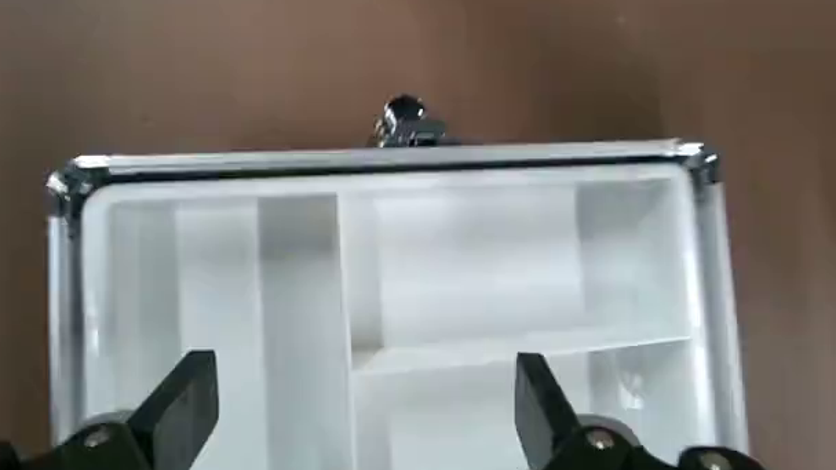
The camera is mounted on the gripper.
Seen from the camera, the white plastic compartment tray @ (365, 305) lies at a depth of 9.4 inches.
Compared with the fingertips, the white plastic compartment tray sits off to the side by 0.3 inches left.
